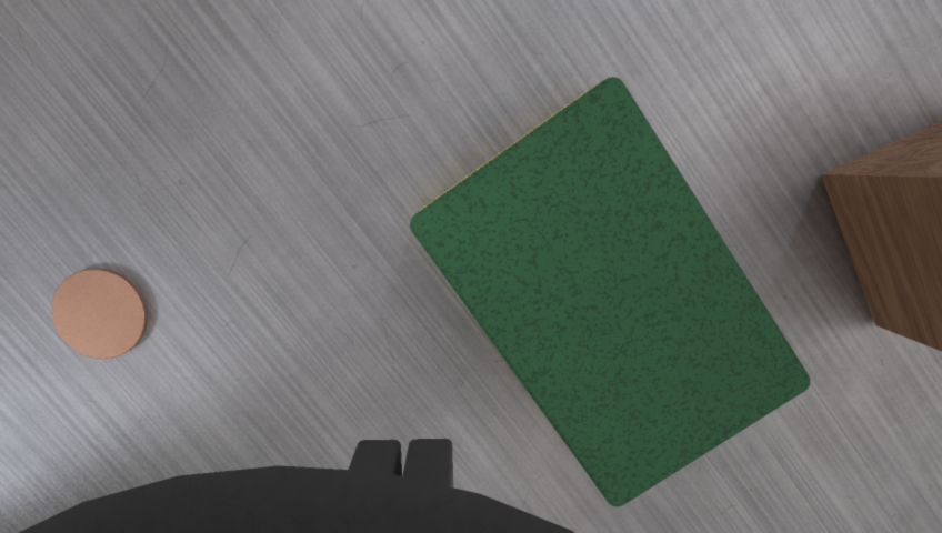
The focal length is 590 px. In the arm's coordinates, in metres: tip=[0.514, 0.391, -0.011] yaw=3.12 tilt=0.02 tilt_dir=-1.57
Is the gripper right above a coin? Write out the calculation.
Coin: pixel (99, 313)
Spot straight below the gripper: (434, 328)
Gap right in the image ≈ -0.091 m
Gap up in the image ≈ 0.006 m
Image right, in the arm's axes = (cos(yaw), sin(yaw)) = (cos(3.12), sin(3.12)) = (-1.000, 0.022)
Image up, in the arm's axes = (-sin(yaw), cos(yaw)) = (-0.022, -1.000)
Move = gap right × image right + gap up × image up = -0.091 × (-1.000, 0.022) + 0.006 × (-0.022, -1.000) = (0.091, -0.008) m
New position = tip + move = (0.514, 0.391) + (0.091, -0.008) = (0.605, 0.383) m
Length of the move = √(0.091² + (-0.008)²) = 0.091 m
Lined up (within 0.02 m)? 0.091 ≥ 0.02, so no
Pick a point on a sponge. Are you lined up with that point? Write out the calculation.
Sponge: pixel (611, 293)
Spot straight below the gripper: (434, 328)
Gap right in the image ≈ 0.043 m
Gap up in the image ≈ 0.014 m
Image right, in the arm's axes = (cos(yaw), sin(yaw)) = (cos(3.12), sin(3.12)) = (-1.000, 0.022)
Image up, in the arm's axes = (-sin(yaw), cos(yaw)) = (-0.022, -1.000)
Move = gap right × image right + gap up × image up = 0.043 × (-1.000, 0.022) + 0.014 × (-0.022, -1.000) = (-0.043, -0.013) m
New position = tip + move = (0.514, 0.391) + (-0.043, -0.013) = (0.471, 0.378) m
Length of the move = √((-0.043)² + (-0.013)²) = 0.045 m
Lined up (within 0.02 m)? 0.045 ≥ 0.02, so no
